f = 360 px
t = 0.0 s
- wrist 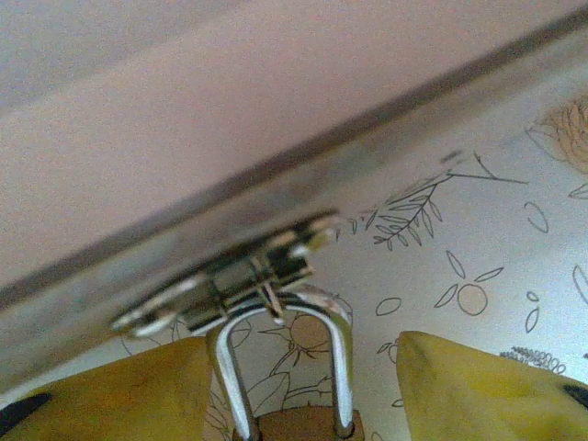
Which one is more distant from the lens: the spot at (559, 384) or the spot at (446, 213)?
The spot at (446, 213) is further.
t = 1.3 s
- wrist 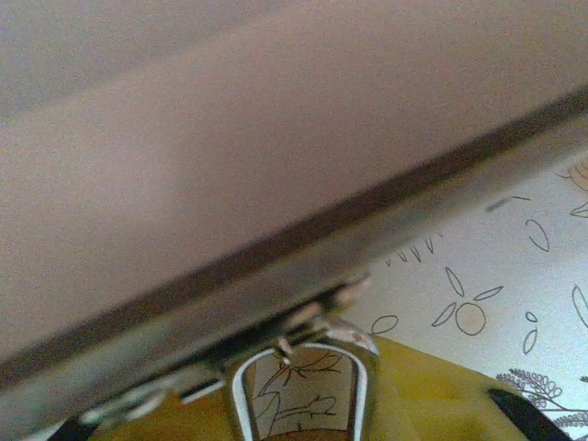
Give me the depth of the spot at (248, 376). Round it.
Somewhere near 3 inches.
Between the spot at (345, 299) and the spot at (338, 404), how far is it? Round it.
Straight line: 1 inch.
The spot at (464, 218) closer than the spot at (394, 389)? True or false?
False.
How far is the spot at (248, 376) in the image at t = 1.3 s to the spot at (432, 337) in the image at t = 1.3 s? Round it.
Estimated: 2 inches.
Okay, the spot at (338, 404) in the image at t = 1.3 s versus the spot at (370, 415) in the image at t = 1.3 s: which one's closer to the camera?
The spot at (370, 415) in the image at t = 1.3 s is closer to the camera.
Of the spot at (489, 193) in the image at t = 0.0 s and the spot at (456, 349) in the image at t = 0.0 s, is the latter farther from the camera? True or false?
False.
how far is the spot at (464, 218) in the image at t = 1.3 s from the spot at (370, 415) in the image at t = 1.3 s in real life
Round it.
It's about 3 inches.
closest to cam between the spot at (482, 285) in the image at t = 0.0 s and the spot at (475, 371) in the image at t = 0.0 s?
The closer one is the spot at (475, 371) in the image at t = 0.0 s.
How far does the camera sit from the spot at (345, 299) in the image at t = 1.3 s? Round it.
4 inches.
